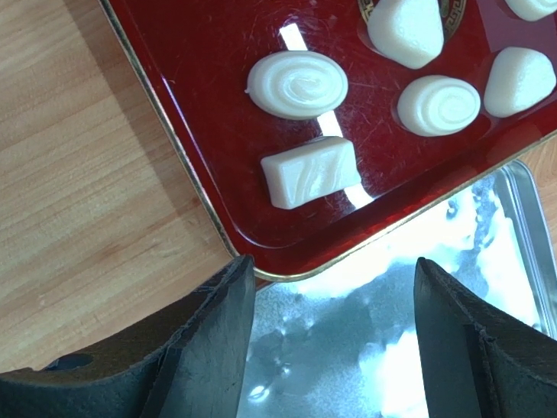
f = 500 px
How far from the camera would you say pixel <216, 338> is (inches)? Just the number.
4.1

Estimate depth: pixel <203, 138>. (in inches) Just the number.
7.6

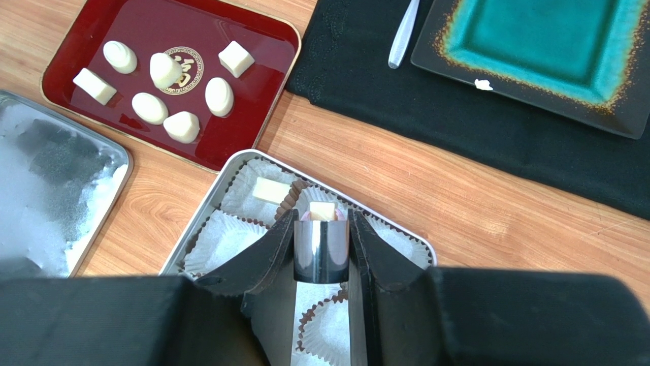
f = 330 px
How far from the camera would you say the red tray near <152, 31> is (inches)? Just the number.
13.9

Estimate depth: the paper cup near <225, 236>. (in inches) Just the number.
11.5

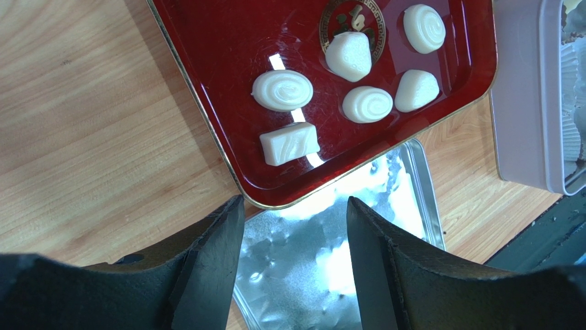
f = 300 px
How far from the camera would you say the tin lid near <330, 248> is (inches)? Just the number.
9.5

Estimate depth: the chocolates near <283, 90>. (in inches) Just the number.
7.2

